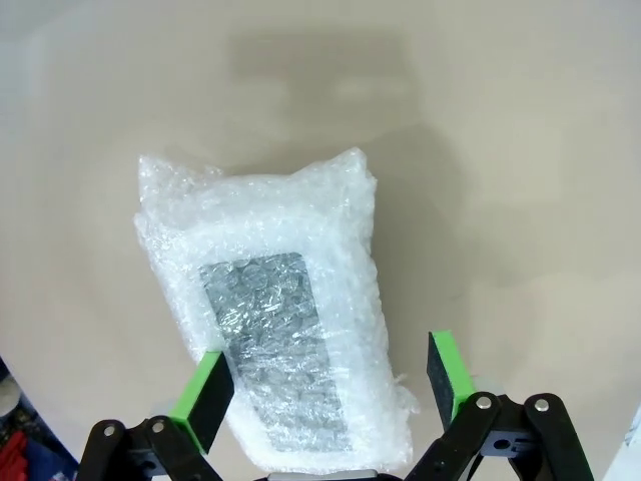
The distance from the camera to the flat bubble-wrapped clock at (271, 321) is 13.1 centimeters.
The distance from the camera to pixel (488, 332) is 19.2 centimeters.
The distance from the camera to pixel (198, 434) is 10.2 centimeters.
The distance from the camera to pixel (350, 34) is 14.2 centimeters.
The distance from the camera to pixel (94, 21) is 14.1 centimeters.
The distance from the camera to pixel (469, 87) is 14.6 centimeters.
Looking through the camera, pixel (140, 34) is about 14.4 centimeters away.
